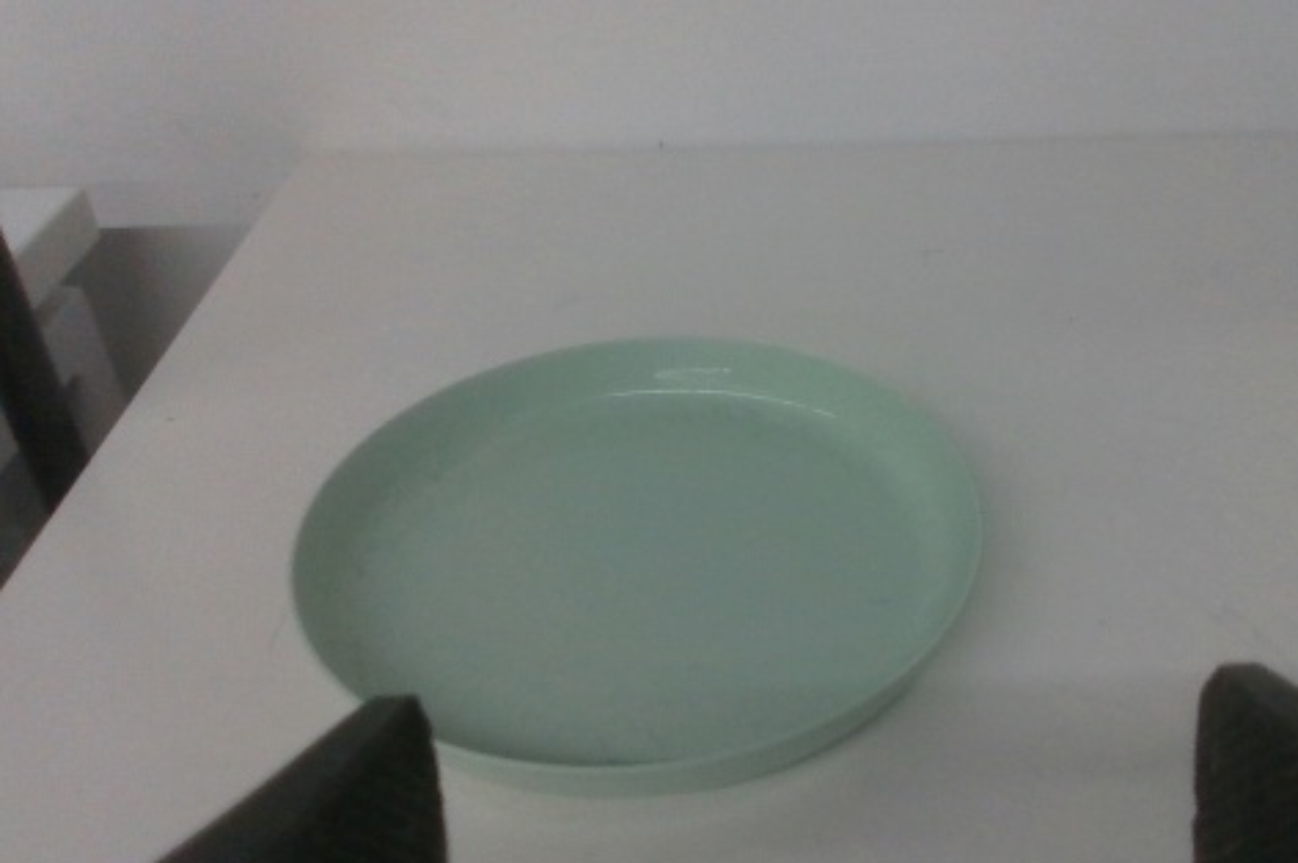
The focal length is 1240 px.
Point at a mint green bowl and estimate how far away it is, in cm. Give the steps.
Pixel: (642, 553)
Edges: (292, 566), (977, 566)
Size in pixels = 977 - 292 = 685 px
Actual size: about 17.6 cm
Depth = focal length * actual size / size in pixels = 1240 * 17.6 / 685 = 31.9 cm
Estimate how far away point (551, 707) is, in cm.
29.8
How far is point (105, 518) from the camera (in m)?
0.37
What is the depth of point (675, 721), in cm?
29.3
